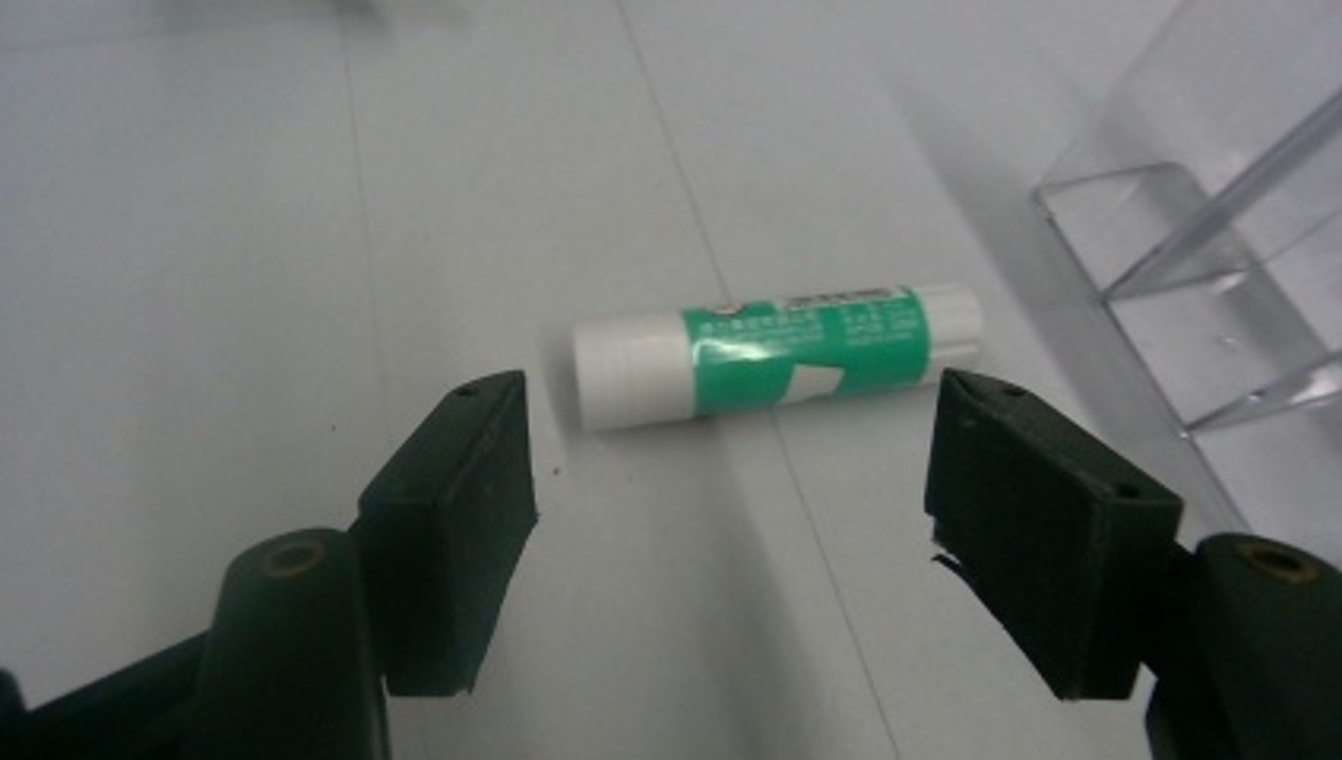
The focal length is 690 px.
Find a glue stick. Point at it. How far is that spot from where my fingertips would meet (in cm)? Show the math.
Where the fingertips would meet: pixel (724, 419), depth ≈ 11.2 cm
Glue stick: pixel (697, 362), depth ≈ 15.3 cm
Ahead = object depth - fingertip depth = 15.3 - 11.2 = 4.1 cm
Right of the fingertips ≈ -0.3 cm
Down from the fingertips ≈ -1.0 cm
Total distance = √(ahead² + right² + down²) = √(4.1² + (-0.3)² + (-1.0)²) = 4.2 cm
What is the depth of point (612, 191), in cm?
20.2
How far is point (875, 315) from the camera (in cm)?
15.9
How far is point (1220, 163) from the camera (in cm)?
15.3
